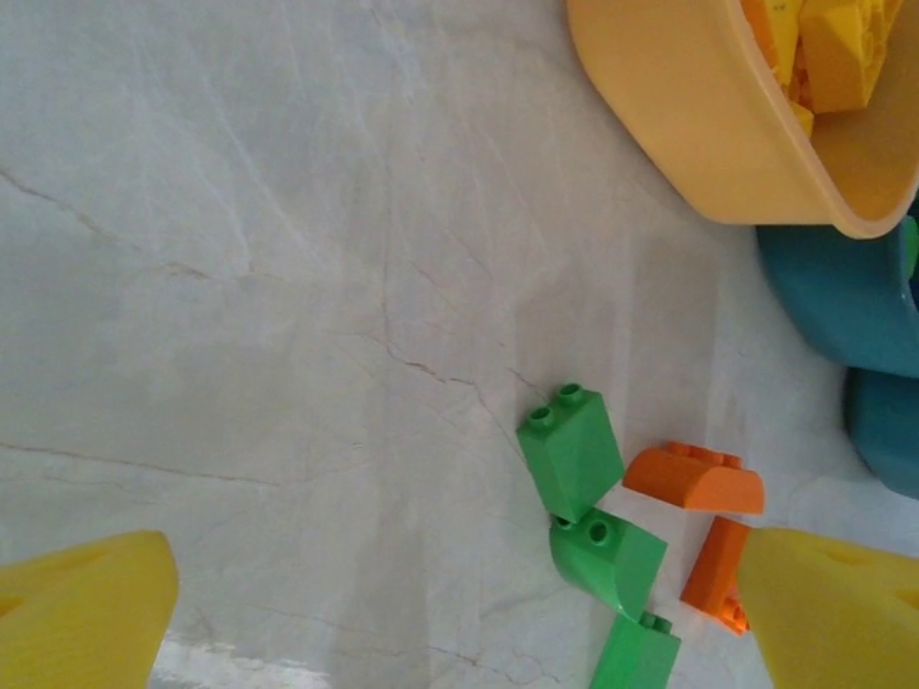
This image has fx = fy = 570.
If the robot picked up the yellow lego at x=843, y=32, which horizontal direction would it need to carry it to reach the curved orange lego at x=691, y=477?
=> left
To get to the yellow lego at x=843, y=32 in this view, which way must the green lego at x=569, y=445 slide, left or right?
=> right
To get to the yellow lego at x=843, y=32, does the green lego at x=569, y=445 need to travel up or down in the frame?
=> up
